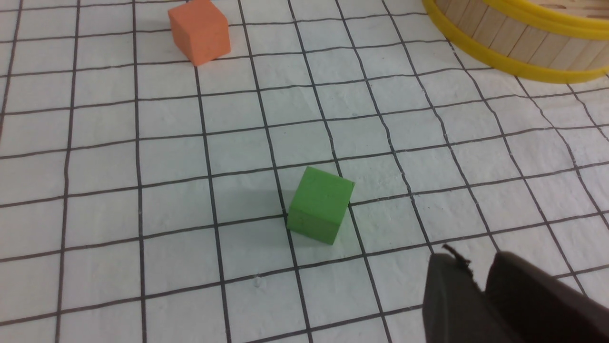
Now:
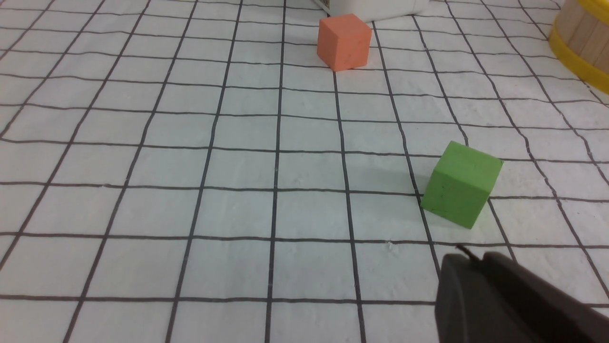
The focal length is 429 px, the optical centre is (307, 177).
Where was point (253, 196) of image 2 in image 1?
[118, 250]
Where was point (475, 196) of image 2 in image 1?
[328, 226]
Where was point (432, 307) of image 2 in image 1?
[299, 335]
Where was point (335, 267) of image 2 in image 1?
[206, 316]
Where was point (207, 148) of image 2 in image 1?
[62, 198]
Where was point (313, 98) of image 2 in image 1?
[175, 108]
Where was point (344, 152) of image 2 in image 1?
[211, 176]
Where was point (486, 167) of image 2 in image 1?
[338, 194]
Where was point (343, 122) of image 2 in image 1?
[209, 136]
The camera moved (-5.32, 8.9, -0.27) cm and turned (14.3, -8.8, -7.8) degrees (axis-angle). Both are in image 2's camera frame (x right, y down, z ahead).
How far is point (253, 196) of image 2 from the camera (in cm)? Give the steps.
Match in image 1: (118, 250)
Lens distortion: small
Corrected for the turn = (118, 250) rotated by (-14.3, 8.8, 7.8) degrees = (167, 336)
Parallax in y = 336 − 196 = 140 px
Pixels from centre = 336 − 177 = 159 px
Depth = (focal length × move down − pixels from centre × move ahead) ÷ parallax = (429 × 8.9 − 159 × (-0.27)) ÷ 140 = (3818.1 − (-42.93)) ÷ 140 = 3861.03 ÷ 140 = 27.6 cm
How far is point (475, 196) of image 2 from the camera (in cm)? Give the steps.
Match in image 1: (328, 226)
Lens distortion: small
Corrected for the turn = (328, 226) rotated by (-14.3, 8.8, 7.8) degrees = (384, 349)
Parallax in y = 349 − 196 = 153 px
Pixels from centre = 349 − 177 = 172 px
Depth = (focal length × move down − pixels from centre × move ahead) ÷ parallax = (429 × 8.9 − 172 × (-0.27)) ÷ 153 = (3818.1 − (-46.44)) ÷ 153 = 3864.54 ÷ 153 = 25.3 cm
